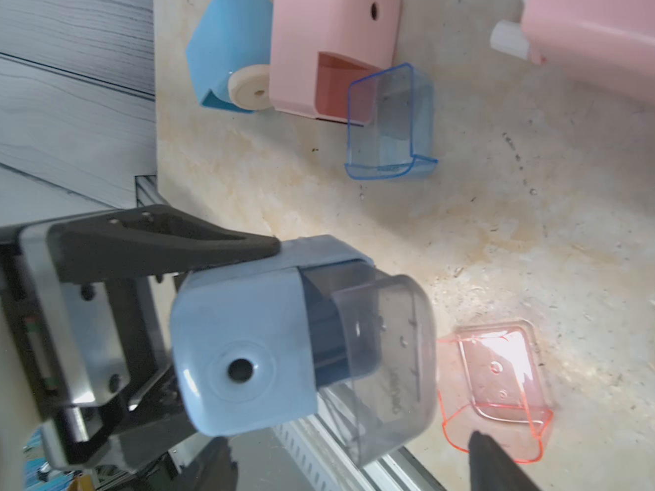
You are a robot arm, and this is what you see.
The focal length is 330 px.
Q1. Depth of the blue-rimmed tray at (x=389, y=122) from the viewer (m)? A rough figure will do. Digits only.
A1. 0.22

Q2. Depth of point (x=365, y=211) from the viewer (m)? A rough figure will do. Digits only.
A2. 0.25

Q3. Depth of point (x=415, y=157) from the viewer (m)? A rough figure will do. Digits only.
A3. 0.18

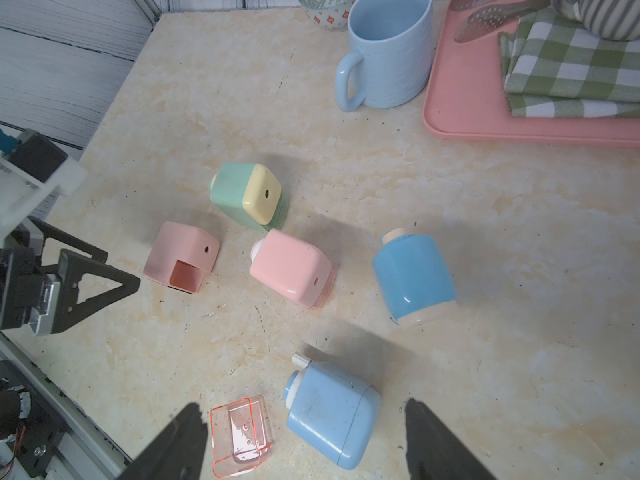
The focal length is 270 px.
Q4. Depth of the pink sharpener at (x=181, y=257) from the viewer (m)? A rough figure will do. Digits only.
A4. 0.32

Q5. Depth of point (x=8, y=382) from the viewer (m)? A rough figure will do. Digits only.
A5. 0.37

Q6. Depth of point (x=461, y=191) from the viewer (m)? A rough figure will do. Digits only.
A6. 0.31

